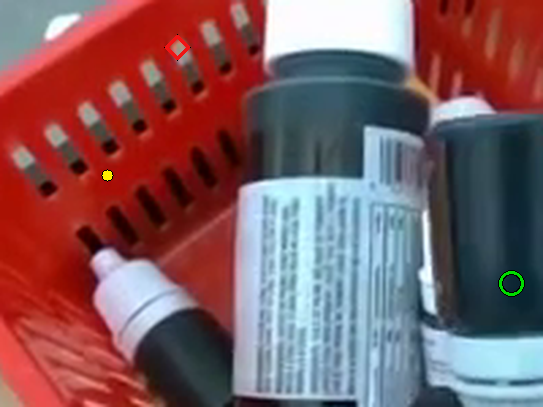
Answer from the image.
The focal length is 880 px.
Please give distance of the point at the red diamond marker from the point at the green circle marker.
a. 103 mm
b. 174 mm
a
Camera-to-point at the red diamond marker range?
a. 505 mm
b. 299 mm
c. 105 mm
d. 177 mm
d
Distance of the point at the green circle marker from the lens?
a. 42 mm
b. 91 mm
b
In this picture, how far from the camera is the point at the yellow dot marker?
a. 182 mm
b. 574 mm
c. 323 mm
a
